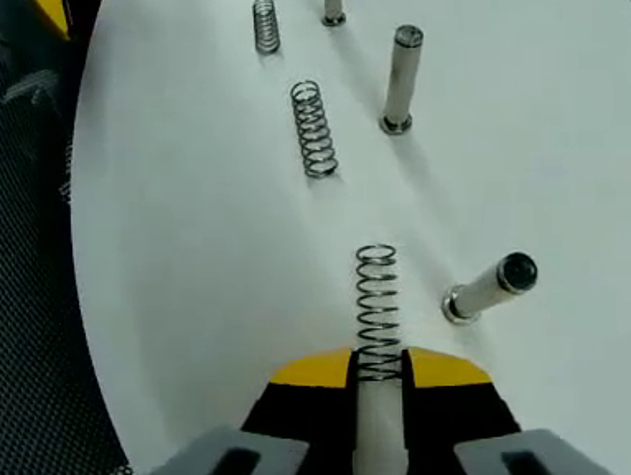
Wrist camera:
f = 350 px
From the end spring at (376, 305), how far is pixel (231, 106) (m)? approx. 0.131 meters
From the camera, how far is the end spring at (376, 305) (m)? approx. 0.138 meters
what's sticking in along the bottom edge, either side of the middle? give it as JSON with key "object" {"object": "gripper fingers"}
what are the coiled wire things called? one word Springs
So how far away from us is pixel (165, 83) in this picture (m)? approx. 0.196 meters
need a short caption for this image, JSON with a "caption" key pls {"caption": "Small metal parts laid out in two rows on a white surface"}
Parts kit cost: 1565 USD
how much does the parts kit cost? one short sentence The parts kit costs 1565 USD.
Distance of pixel (107, 187) from the lens (m)? approx. 0.173 meters
